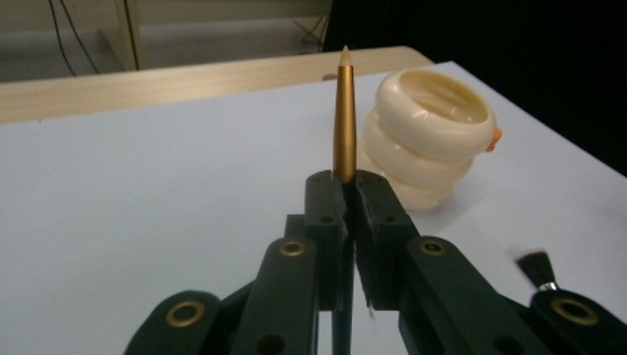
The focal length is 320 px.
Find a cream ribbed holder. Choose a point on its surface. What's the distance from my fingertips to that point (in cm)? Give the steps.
Where the fingertips would meet: pixel (341, 199), depth ≈ 11.4 cm
Cream ribbed holder: pixel (429, 129), depth ≈ 23.5 cm
Forward = object depth - fingertip depth = 23.5 - 11.4 = 12.1 cm
Right of the fingertips ≈ 7.5 cm
Down from the fingertips ≈ -4.3 cm
Straight-line distance = √(forward² + right² + down²) = √(12.1² + 7.5² + (-4.3)²) = 14.9 cm
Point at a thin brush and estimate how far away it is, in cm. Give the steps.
Location: (534, 262)
Edge pixels: (527, 276), (552, 268)
Apparent size = √((552 - 527)² + (276 - 268)²) = 26 px
Actual size ≈ 2.2 cm
Depth = focal length · actual size / apparent size = 320 · 2.2 / 26 = 27.1 cm
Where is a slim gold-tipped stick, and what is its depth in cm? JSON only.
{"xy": [345, 136], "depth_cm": 8.6}
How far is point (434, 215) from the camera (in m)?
0.306
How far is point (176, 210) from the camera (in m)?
0.245
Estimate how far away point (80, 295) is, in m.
0.191
